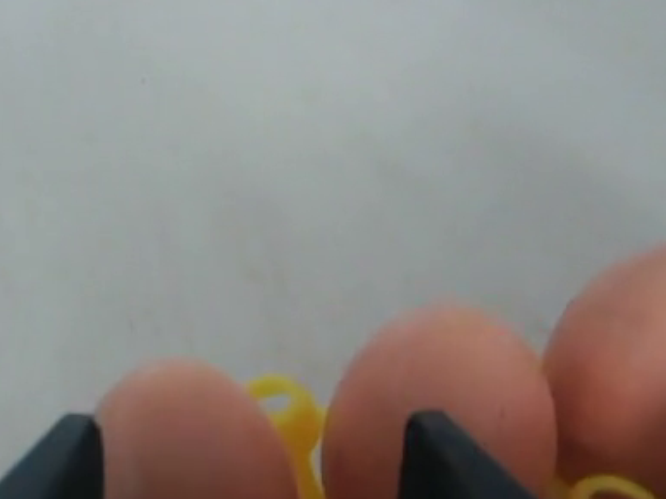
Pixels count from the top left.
<question>From where the camera sits, does the spot at pixel (360,40) lie nearer than the spot at pixel (104,468)? Yes or no?</question>
<answer>no</answer>
<question>Check whether the distance from the camera to the spot at pixel (221,38) exceeds 33 cm. Yes or no?</question>
<answer>yes</answer>
<question>Tell me how far into the scene the spot at pixel (517,405) sits, measured from the camera. Tell me briefly.</question>
<answer>Looks like 15.2 cm.</answer>
<question>Camera distance of the spot at pixel (31,271)? Tell me briefly.</question>
<answer>Roughly 28.5 cm from the viewpoint.</answer>
